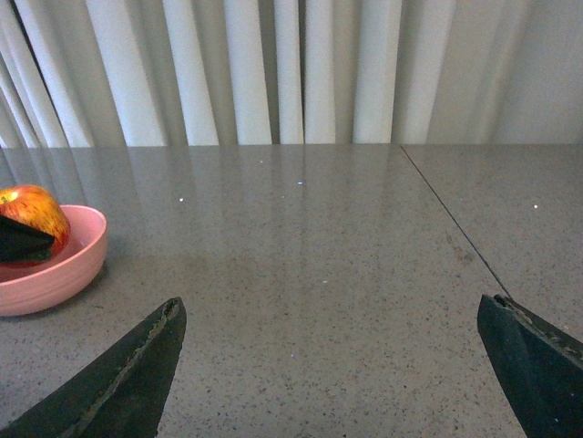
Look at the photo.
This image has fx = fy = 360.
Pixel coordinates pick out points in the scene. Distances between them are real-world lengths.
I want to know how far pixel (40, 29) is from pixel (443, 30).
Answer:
675 mm
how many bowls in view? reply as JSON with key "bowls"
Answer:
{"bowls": 1}
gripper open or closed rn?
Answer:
Open, jaws wide apart
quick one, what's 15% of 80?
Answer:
15% of 80 is 12.
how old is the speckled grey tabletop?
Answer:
Can't tell the tabletop's age from a photo.
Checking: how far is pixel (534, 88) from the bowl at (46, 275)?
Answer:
808 mm
